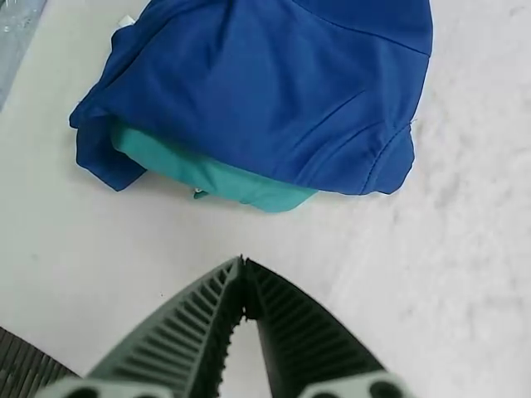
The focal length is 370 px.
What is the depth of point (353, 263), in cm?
27.9
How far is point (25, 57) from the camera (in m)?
0.362
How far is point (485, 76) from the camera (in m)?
0.273
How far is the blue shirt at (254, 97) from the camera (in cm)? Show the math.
Actual span ≈ 22.8 cm
Opposite edges: (85, 97), (419, 97)
Span in the image = 419 − 85 = 334 px
Distance from the camera = focal length × actual span ÷ span in the image = 370 × 22.8 ÷ 334 = 25.3 cm
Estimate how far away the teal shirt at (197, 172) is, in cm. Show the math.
Actual span ≈ 13.8 cm
Opposite edges: (112, 143), (295, 207)
Span in the image = √((295 − 112)² + (207 − 143)²) = 194 px
Distance from the camera = focal length × actual span ÷ span in the image = 370 × 13.8 ÷ 194 = 26.3 cm
